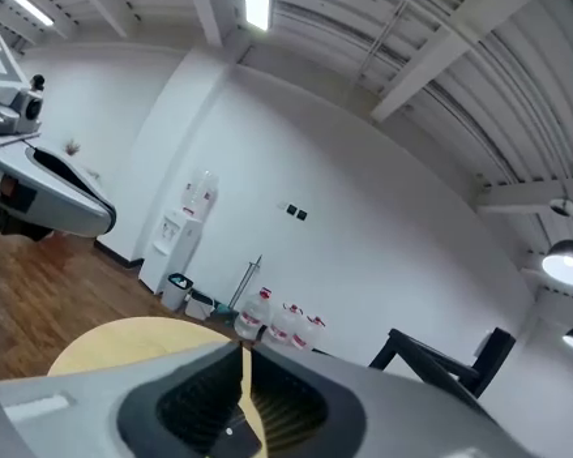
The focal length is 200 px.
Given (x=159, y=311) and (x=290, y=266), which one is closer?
(x=159, y=311)

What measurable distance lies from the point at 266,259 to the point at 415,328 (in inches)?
80.37

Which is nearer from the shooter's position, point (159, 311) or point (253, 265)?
point (159, 311)

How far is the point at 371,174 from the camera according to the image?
6.413ft

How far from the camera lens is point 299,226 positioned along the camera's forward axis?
1.935m

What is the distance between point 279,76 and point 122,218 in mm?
2140

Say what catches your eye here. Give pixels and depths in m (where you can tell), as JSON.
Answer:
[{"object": "calculator", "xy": [230, 445]}, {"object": "tabletop", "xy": [124, 342], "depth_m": 0.302}]

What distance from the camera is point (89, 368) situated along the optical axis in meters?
0.190

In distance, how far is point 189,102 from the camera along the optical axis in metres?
1.565

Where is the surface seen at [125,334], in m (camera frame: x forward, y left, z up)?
(0.323, 0.369, -0.249)

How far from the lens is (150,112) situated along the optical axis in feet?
4.956

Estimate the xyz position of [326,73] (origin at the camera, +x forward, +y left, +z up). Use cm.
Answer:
(180.1, -47.6, 159.1)

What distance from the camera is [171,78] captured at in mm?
1516

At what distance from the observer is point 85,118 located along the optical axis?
1498mm

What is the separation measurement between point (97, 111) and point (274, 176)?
2332mm

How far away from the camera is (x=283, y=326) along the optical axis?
1.790 metres

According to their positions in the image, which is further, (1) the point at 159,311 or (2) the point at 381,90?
(2) the point at 381,90

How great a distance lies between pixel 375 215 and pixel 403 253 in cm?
54.3
